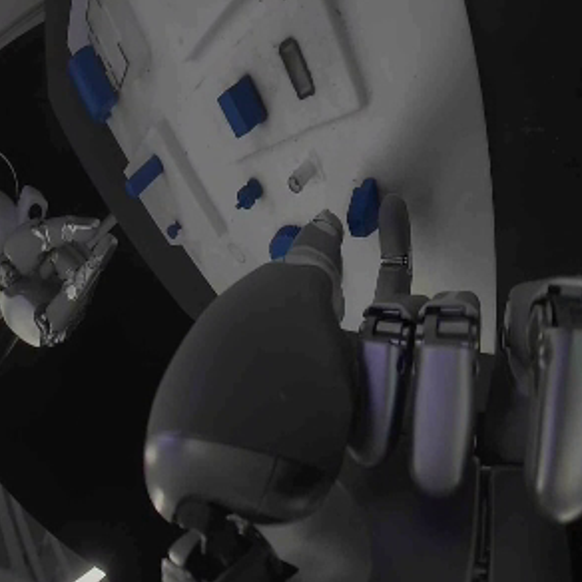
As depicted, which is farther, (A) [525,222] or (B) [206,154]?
(B) [206,154]

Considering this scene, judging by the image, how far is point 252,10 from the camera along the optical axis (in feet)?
0.367

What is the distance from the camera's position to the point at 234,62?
0.427 feet

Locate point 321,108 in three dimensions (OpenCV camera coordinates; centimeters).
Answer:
(1.3, -7.2, 12.1)

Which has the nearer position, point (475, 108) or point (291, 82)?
point (475, 108)

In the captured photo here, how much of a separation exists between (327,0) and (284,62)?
3.4 centimetres

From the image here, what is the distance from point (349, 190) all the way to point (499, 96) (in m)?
0.093

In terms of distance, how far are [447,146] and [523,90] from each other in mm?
42

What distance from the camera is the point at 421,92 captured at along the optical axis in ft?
0.313

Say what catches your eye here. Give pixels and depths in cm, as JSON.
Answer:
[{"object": "peg", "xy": [365, 202], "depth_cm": 13.3}]

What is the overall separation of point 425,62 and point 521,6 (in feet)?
0.149

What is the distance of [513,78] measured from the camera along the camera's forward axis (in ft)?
0.234

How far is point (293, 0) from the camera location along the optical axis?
9.1cm

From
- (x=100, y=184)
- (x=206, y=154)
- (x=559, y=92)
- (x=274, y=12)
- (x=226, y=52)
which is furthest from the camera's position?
(x=100, y=184)

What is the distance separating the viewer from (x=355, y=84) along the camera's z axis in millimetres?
105

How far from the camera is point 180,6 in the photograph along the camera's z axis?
0.401 feet

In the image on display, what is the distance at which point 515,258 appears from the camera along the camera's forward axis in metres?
0.120

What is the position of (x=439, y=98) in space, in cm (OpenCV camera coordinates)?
(6.2, -6.7, 9.2)
